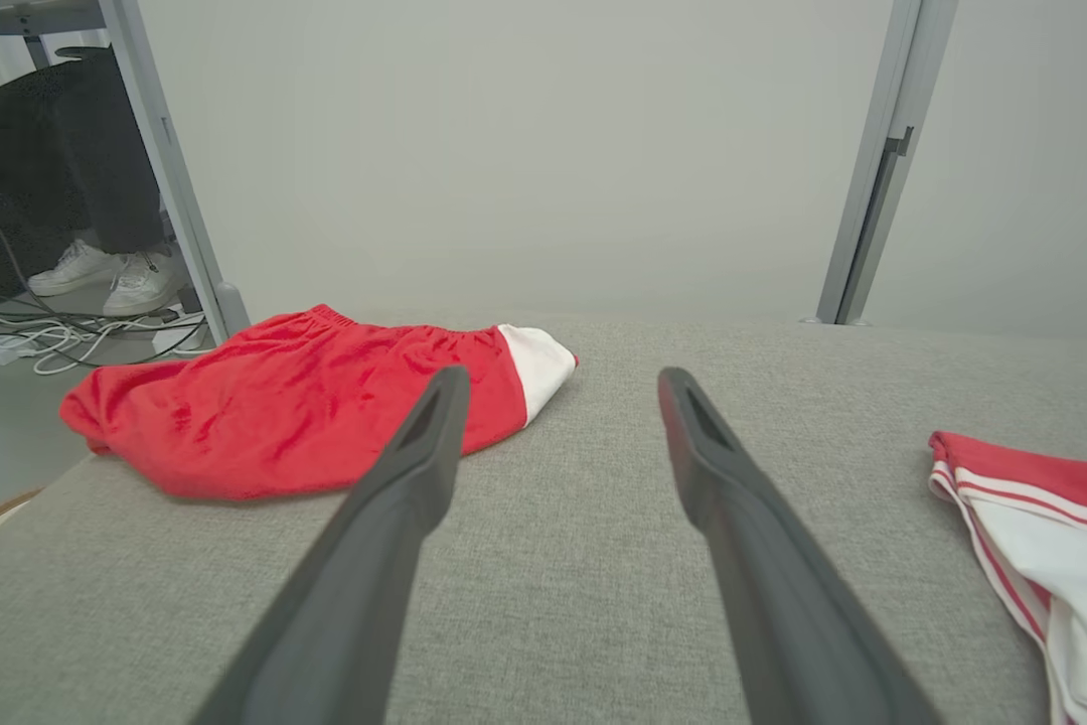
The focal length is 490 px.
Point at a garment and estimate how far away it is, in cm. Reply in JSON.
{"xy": [255, 421], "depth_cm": 26.9}
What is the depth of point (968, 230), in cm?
63.3
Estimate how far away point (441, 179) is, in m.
0.694
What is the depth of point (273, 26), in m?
0.622
